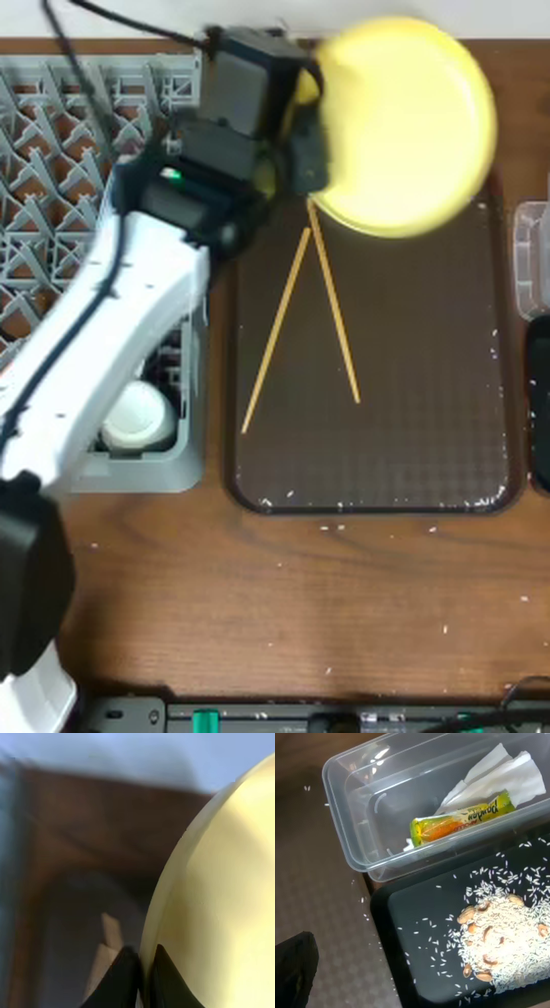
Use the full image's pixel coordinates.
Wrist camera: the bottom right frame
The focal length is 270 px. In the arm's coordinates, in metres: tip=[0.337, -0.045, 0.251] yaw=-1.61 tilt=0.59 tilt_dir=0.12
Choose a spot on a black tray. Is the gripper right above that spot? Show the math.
Black tray: at (423, 927)
Spot straight below the gripper: (466, 916)
Gap right in the image: about -0.056 m
Gap up in the image: about -0.014 m
Image right, in the arm's axes = (cos(yaw), sin(yaw)) = (cos(-1.61), sin(-1.61)) = (-0.039, -0.999)
Image up, in the arm's axes = (-sin(yaw), cos(yaw)) = (0.999, -0.039)
Move = gap right * image right + gap up * image up = -0.056 * (-0.039, -0.999) + (-0.014) * (0.999, -0.039) = (-0.012, 0.056) m
Goal = tip + move = (0.337, -0.045) + (-0.012, 0.056) = (0.325, 0.011) m
Length of the move = sqrt((-0.012)^2 + 0.056^2) = 0.057 m
Lined up (within 0.02 m)? 0.057 >= 0.02, so no
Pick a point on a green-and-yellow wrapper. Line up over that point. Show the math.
Green-and-yellow wrapper: at (464, 817)
Spot straight below the gripper: (466, 916)
Gap right in the image: about -0.001 m
Gap up in the image: about 0.123 m
Image right, in the arm's axes = (cos(yaw), sin(yaw)) = (cos(-1.61), sin(-1.61)) = (-0.039, -0.999)
Image up, in the arm's axes = (-sin(yaw), cos(yaw)) = (0.999, -0.039)
Move = gap right * image right + gap up * image up = -0.001 * (-0.039, -0.999) + 0.123 * (0.999, -0.039) = (0.123, -0.004) m
Goal = tip + move = (0.337, -0.045) + (0.123, -0.004) = (0.460, -0.049) m
Length of the move = sqrt(0.123^2 + (-0.004)^2) = 0.123 m
Already lined up (within 0.02 m)? 0.123 >= 0.02, so no
